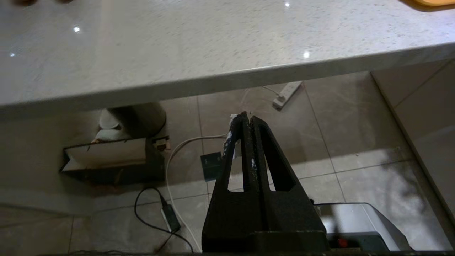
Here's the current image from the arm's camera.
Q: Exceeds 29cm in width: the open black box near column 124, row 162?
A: no
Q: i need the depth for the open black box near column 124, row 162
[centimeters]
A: about 85.9cm
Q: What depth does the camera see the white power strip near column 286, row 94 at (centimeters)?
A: about 123.4cm
